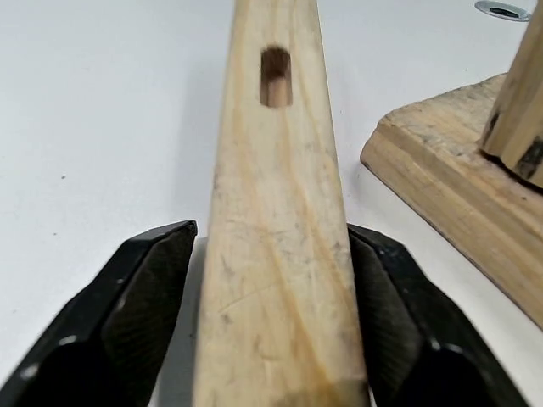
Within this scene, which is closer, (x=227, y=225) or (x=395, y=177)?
(x=227, y=225)

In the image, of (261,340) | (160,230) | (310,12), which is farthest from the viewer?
(310,12)

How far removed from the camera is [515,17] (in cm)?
26.2

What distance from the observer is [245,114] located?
0.086 m

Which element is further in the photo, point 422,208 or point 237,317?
point 422,208

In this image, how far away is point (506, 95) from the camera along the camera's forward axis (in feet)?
0.274

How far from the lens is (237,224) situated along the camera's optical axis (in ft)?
0.226

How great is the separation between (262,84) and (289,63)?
0.014m

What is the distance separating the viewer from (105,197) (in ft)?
0.371

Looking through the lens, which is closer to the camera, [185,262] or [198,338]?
[198,338]

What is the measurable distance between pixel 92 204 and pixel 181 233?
5.5 cm

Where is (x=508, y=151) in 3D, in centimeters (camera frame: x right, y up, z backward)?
(8.1, 2.2, -8.7)

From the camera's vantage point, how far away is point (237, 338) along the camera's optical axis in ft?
0.193

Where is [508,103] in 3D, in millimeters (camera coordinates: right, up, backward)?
(77, 37, -83)

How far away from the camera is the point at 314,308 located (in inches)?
2.41

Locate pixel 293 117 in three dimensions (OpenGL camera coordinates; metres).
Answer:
(0.008, 0.033, -0.086)

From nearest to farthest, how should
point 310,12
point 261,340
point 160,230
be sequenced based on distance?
point 261,340
point 160,230
point 310,12

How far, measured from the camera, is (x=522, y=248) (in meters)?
0.084

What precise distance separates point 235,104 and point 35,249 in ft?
0.310

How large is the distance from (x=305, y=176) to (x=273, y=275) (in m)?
0.031

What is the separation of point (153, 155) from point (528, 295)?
0.163 metres

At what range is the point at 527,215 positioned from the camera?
8.2cm

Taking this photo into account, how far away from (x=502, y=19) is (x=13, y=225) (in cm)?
42.5
